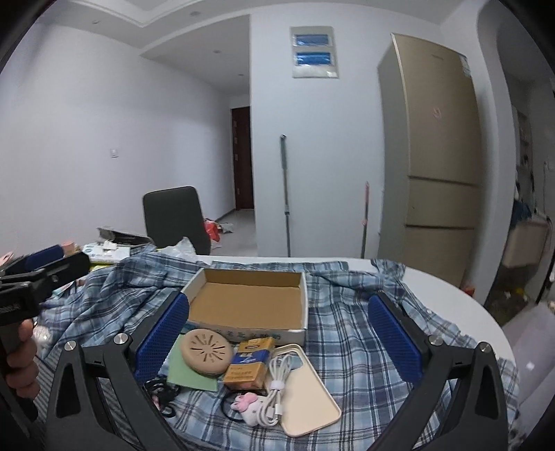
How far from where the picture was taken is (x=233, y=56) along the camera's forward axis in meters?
1.928

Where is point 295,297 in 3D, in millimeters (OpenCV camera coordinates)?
(39, 138, 430)

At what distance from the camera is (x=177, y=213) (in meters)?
1.128

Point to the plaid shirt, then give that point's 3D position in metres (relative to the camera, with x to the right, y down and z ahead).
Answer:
(347,333), at (0.117, 0.169, 0.311)

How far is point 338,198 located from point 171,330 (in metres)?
1.466

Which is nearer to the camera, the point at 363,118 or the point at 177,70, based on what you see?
the point at 363,118

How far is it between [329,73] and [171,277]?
154.0cm

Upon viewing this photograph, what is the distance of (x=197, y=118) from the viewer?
2.742m

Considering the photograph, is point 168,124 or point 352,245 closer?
point 352,245

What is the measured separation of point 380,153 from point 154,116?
228.8cm

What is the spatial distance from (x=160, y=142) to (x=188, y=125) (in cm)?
69.5

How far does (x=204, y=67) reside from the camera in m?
2.132

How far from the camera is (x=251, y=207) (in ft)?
14.369

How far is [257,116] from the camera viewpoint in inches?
53.95

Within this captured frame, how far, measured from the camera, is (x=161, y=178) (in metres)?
2.158

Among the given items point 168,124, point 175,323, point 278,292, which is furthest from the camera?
point 168,124

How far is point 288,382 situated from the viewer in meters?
0.237

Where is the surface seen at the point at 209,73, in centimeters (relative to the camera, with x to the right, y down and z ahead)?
(-99.1, -233.1, 238.8)
